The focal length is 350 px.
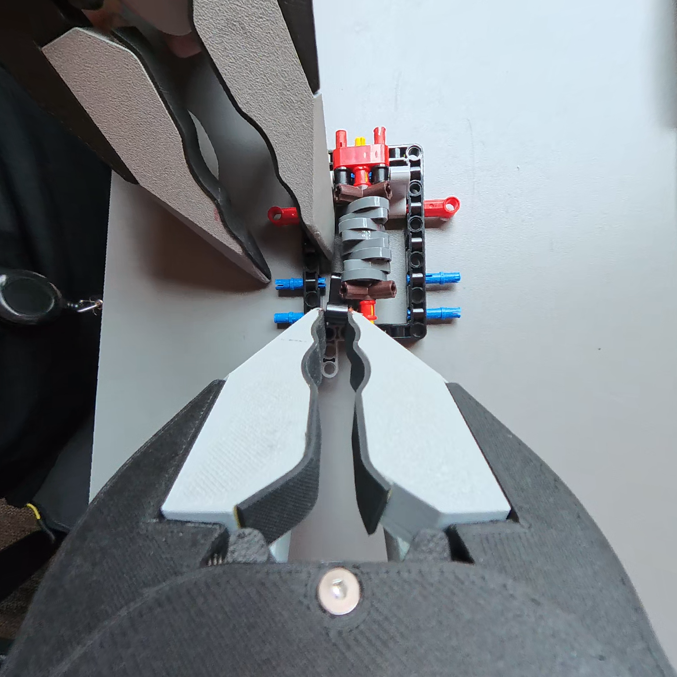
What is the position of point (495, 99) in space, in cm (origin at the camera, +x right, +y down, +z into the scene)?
(7.4, -11.2, 17.1)

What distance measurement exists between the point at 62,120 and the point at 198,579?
14.3 cm

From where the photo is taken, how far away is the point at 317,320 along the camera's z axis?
0.408ft

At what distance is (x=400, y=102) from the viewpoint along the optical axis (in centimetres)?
17.5

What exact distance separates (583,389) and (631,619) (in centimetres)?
13.2

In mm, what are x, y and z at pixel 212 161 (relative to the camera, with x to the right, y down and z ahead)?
(-61, -85, 173)

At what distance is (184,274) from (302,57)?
0.359 ft

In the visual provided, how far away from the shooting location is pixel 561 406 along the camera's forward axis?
161mm

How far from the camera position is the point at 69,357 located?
0.24 metres

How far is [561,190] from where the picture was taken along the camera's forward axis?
0.17 meters

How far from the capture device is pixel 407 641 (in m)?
0.04

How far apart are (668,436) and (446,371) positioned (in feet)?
0.33

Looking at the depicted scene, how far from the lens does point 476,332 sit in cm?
16.6

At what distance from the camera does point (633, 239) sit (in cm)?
16.2

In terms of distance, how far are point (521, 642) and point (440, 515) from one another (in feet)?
0.07

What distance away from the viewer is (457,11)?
0.573ft

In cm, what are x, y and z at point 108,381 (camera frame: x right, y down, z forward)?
(-11.8, 2.2, 18.0)

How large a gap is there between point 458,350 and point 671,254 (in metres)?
0.10
